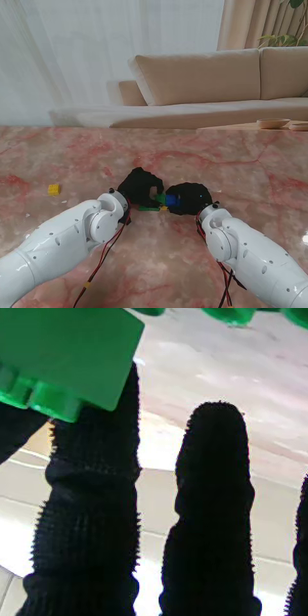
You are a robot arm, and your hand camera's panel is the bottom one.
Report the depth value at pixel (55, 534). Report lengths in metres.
approx. 0.133 metres
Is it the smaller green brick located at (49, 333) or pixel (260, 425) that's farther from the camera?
pixel (260, 425)
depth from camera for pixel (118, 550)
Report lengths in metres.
approx. 0.135 metres
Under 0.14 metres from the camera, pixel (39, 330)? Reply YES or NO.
YES
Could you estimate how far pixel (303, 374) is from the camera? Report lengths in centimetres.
approx. 18.3 centimetres
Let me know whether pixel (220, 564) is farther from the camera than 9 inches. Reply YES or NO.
NO
